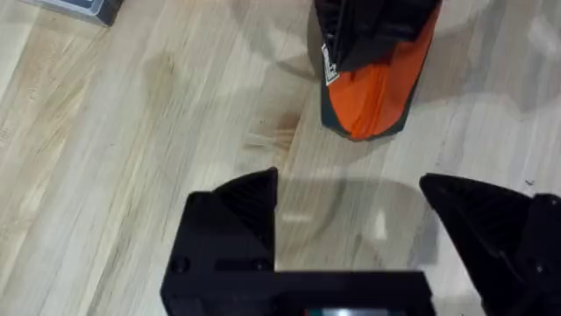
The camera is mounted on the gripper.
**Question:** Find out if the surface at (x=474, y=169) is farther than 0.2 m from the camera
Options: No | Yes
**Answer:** Yes

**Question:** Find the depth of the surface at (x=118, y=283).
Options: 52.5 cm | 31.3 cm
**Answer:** 31.3 cm

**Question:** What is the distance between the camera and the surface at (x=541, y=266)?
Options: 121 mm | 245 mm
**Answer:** 121 mm

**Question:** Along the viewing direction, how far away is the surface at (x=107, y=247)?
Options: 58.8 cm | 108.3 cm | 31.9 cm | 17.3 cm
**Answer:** 31.9 cm

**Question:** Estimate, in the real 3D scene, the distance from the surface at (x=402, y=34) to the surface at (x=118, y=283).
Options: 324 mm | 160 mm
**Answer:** 324 mm

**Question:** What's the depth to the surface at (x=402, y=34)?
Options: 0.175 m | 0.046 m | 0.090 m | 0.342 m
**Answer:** 0.175 m

